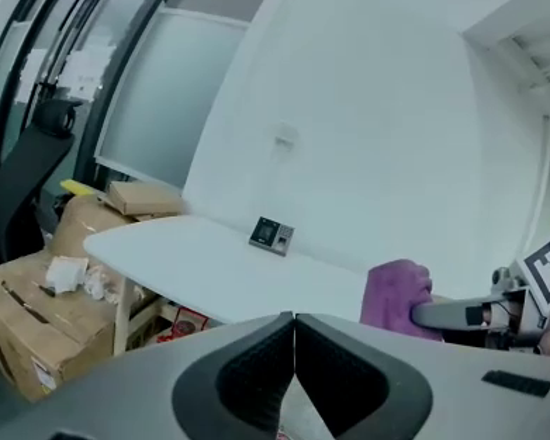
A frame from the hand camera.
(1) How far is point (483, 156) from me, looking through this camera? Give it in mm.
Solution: Around 951 millimeters.
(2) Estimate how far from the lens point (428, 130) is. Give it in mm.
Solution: Around 937 millimeters.
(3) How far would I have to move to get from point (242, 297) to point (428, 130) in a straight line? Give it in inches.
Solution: Around 48 inches.
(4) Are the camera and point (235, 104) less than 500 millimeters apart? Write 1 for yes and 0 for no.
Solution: 0
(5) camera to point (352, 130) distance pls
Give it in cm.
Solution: Around 95 centimeters.
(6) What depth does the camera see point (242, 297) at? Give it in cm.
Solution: Around 46 centimeters.
